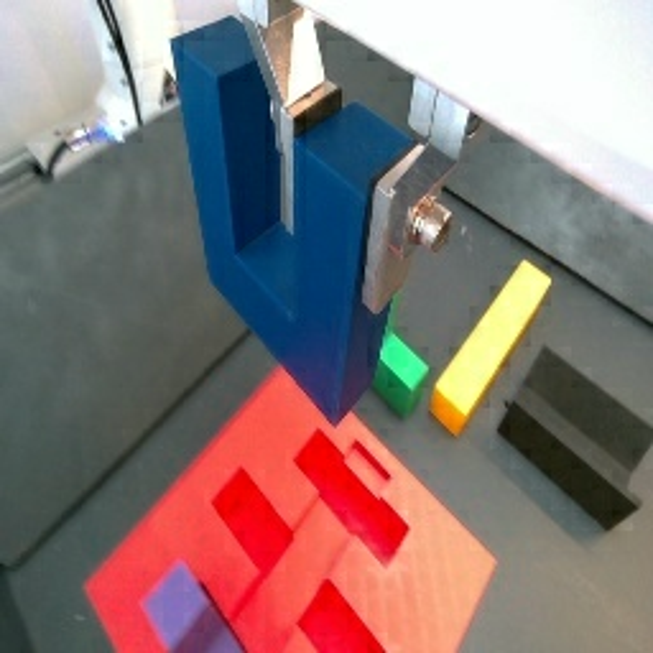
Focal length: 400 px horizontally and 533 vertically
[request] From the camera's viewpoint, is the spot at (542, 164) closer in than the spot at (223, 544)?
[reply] No
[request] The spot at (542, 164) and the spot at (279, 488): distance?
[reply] Around 49.1 centimetres, point to point.
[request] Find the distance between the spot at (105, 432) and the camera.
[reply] Roughly 40.1 centimetres from the viewpoint.
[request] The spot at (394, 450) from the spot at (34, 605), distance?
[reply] About 34.8 centimetres, straight-line.
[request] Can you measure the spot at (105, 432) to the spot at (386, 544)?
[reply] Around 28.6 centimetres.
